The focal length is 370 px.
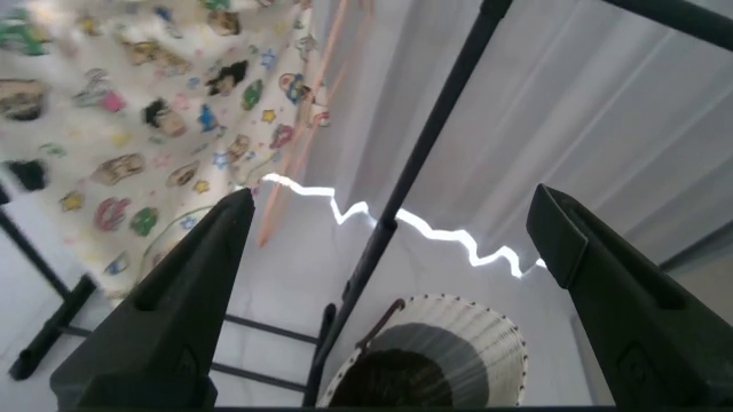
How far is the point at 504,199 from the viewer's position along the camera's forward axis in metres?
1.362

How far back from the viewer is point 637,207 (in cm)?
130.5

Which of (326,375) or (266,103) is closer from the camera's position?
(266,103)

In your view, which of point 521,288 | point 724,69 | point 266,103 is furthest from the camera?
point 521,288

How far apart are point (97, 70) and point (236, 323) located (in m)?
0.944

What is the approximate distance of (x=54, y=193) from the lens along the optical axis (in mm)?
369

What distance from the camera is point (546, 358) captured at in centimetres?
134.3

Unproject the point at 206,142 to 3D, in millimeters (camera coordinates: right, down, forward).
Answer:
(-217, -86, 512)

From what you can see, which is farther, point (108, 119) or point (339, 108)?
point (339, 108)

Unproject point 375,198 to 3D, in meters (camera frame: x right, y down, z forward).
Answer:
(0.049, -0.024, 1.472)

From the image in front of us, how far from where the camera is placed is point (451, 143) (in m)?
1.216

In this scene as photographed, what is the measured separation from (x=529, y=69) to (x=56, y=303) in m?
1.474

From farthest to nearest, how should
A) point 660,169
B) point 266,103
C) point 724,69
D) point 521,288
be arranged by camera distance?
point 521,288 → point 660,169 → point 724,69 → point 266,103

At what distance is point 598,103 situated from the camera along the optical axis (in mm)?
1027

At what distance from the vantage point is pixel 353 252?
55.13 inches

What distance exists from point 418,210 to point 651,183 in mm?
798

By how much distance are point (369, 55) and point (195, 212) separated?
0.685 meters

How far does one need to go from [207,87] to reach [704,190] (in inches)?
61.14

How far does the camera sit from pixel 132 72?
0.357m

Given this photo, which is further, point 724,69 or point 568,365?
point 568,365

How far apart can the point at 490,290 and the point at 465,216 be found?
0.310 metres

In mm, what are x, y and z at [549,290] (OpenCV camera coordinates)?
(792, 364, 1555)

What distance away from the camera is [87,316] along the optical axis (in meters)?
1.038
